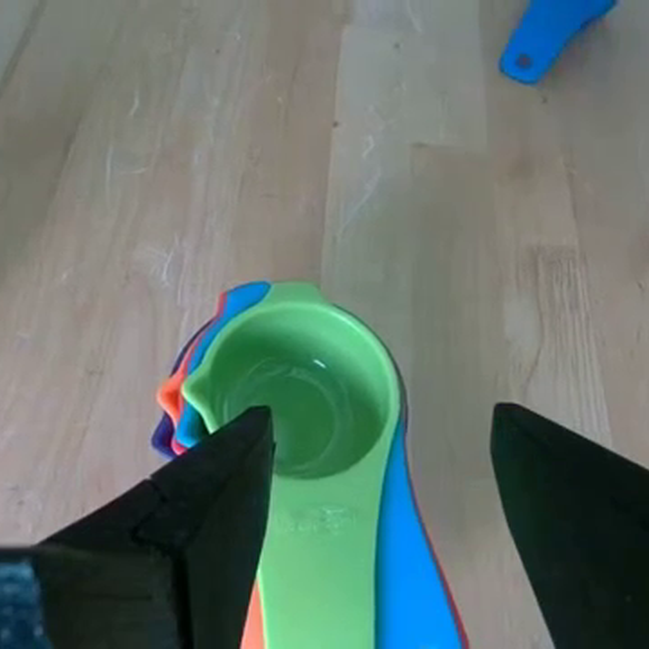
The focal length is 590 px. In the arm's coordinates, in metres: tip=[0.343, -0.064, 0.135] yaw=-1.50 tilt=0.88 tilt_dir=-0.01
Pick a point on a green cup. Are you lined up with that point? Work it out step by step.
Green cup: pixel (298, 361)
Going straight down, the gripper lands at: (339, 509)
Error right in the picture ≈ -0.012 m
Error up in the picture ≈ 0.058 m
Picture right, in the arm's axes = (cos(yaw), sin(yaw)) = (cos(-1.50), sin(-1.50)) = (0.071, -0.997)
Picture up, in the arm's axes = (-sin(yaw), cos(yaw)) = (0.997, 0.071)
Move = error right × picture right + error up × picture up = -0.012 × (0.071, -0.997) + 0.058 × (0.997, 0.071) = (0.057, 0.016) m
New position = tip + move = (0.343, -0.064) + (0.057, 0.016) = (0.400, -0.048) m
Distance to move = √(0.057² + 0.016²) = 0.059 m
Lined up (within 0.02 m)? 0.059 ≥ 0.02, so no
